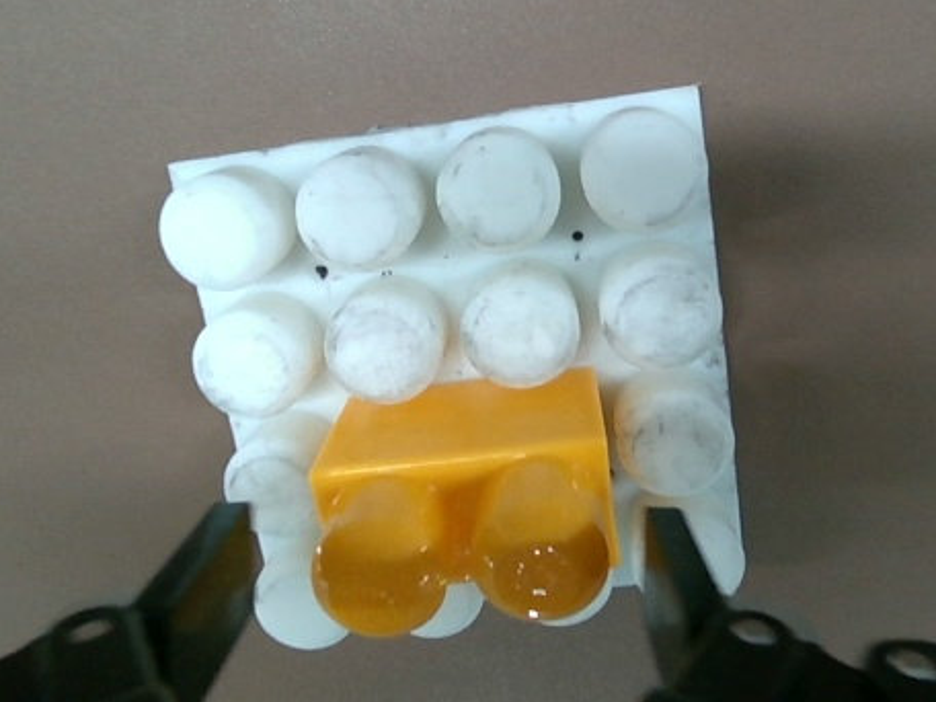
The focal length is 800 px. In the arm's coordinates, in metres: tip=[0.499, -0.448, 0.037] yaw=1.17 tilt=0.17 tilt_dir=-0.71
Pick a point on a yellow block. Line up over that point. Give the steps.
Yellow block: at (464, 503)
Spot straight below the gripper: (449, 535)
Offset right in the image ~ 0.004 m
Offset up in the image ~ 0.010 m
Image right, in the arm's axes = (cos(yaw), sin(yaw)) = (cos(1.17), sin(1.17)) = (0.390, 0.921)
Image up, in the arm's axes = (-sin(yaw), cos(yaw)) = (-0.921, 0.390)
Move = offset right * image right + offset up * image up = 0.004 * (0.390, 0.921) + 0.010 * (-0.921, 0.390) = (-0.008, 0.008) m
Goal = tip + move = (0.499, -0.448) + (-0.008, 0.008) = (0.491, -0.440) m
Distance to move = sqrt((-0.008)**2 + 0.008**2) = 0.011 m
Already lined up (within 0.02 m)? 0.011 < 0.02, so yes
